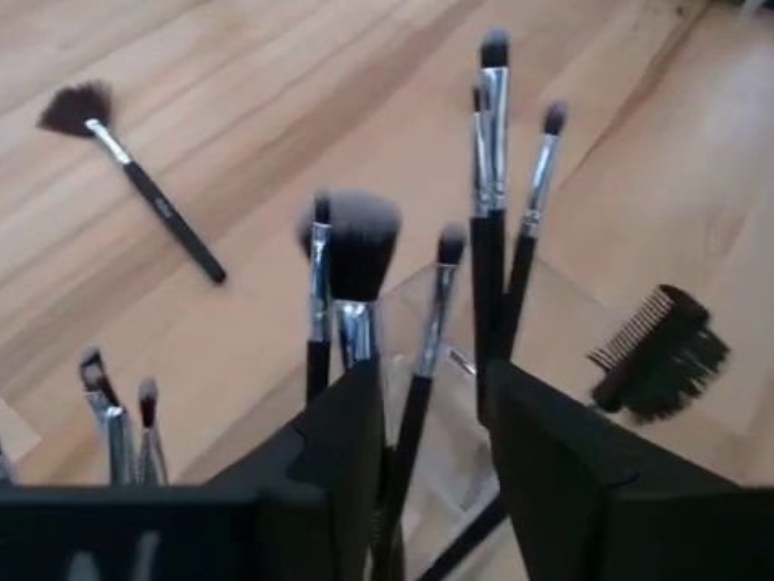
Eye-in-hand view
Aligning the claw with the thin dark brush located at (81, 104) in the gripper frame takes 7.0in to the left and 2.2in up.
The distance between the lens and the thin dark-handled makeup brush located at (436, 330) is 5.2in.
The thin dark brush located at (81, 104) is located 11.0in from the end effector's fingertips.
